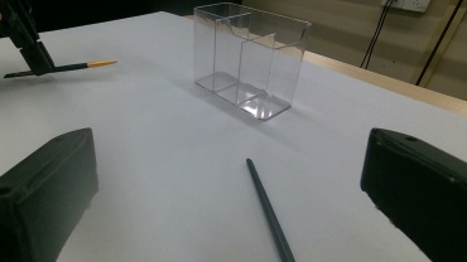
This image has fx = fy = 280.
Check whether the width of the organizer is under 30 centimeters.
Yes.
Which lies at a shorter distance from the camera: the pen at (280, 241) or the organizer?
Closer: the pen
